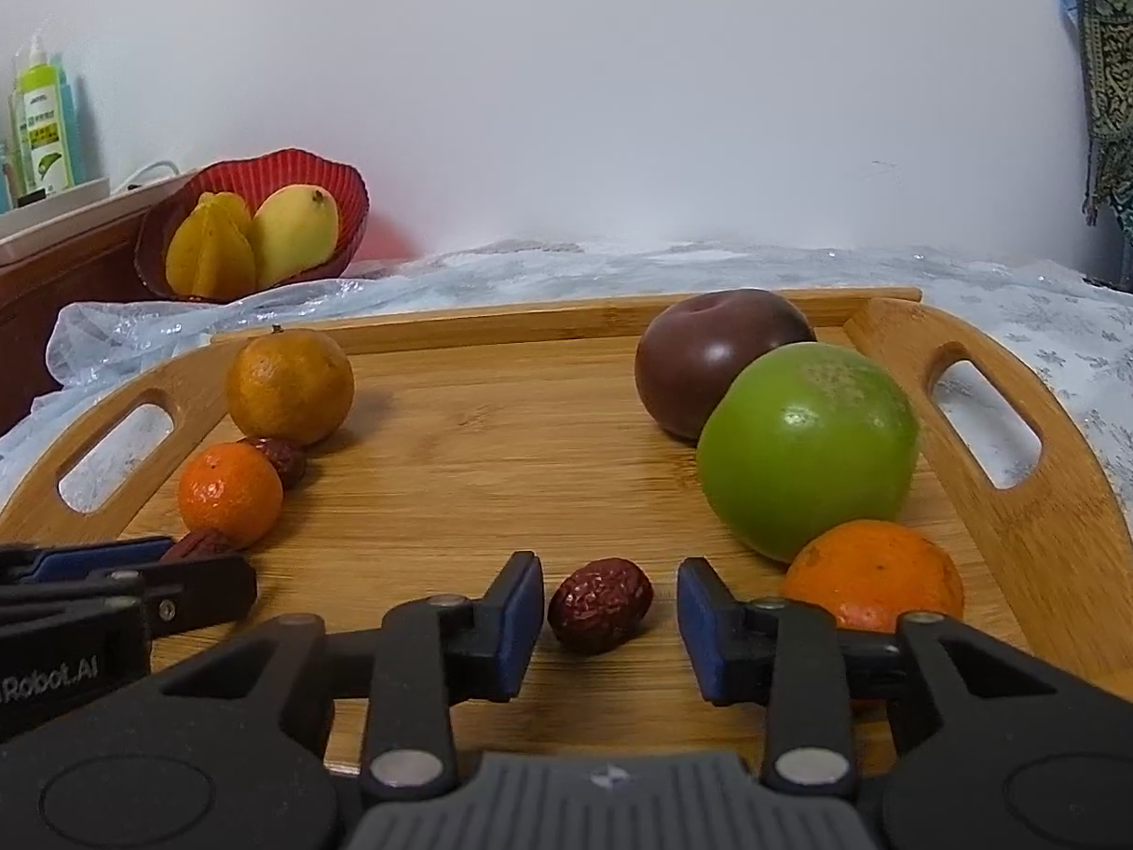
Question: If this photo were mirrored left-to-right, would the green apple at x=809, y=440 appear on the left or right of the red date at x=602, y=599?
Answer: Left.

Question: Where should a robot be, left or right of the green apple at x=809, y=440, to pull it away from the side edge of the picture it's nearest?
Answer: Left.

